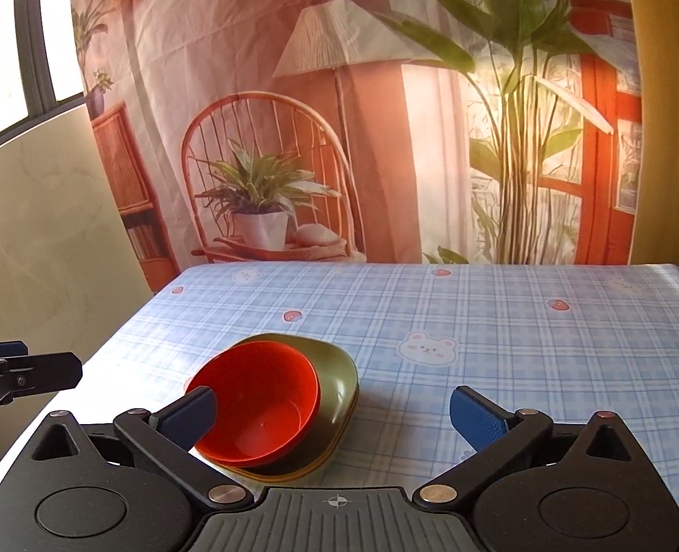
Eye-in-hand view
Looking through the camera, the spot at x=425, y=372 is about 37 centimetres away.
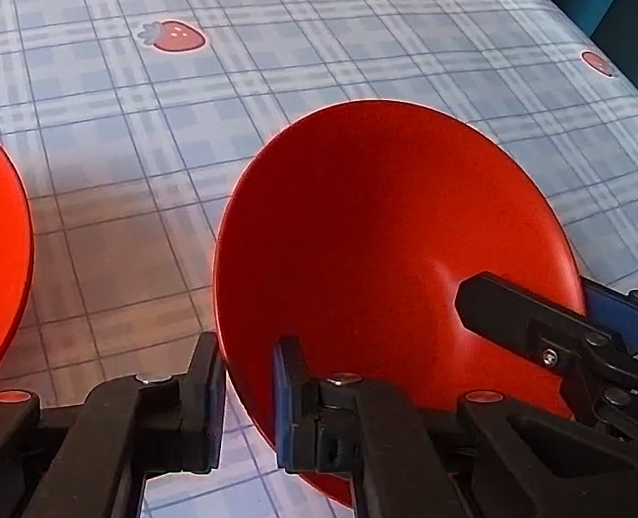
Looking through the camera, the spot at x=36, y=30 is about 26 centimetres away.
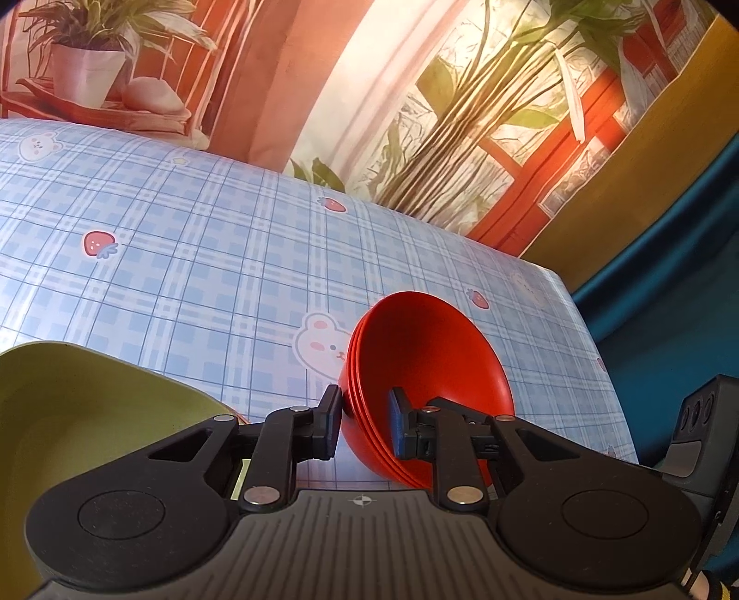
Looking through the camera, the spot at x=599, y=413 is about 36 centimetres away.
